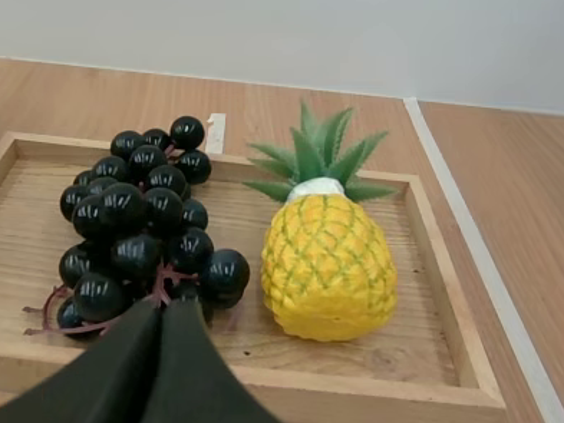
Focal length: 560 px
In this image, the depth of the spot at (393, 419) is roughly 0.241 metres.
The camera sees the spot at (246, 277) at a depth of 0.244 metres.
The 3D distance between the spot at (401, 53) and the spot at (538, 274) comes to 0.217 metres.
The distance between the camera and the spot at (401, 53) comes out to 0.468 metres.
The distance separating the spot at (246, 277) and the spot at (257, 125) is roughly 0.205 metres.
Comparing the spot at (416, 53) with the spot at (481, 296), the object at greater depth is the spot at (416, 53).
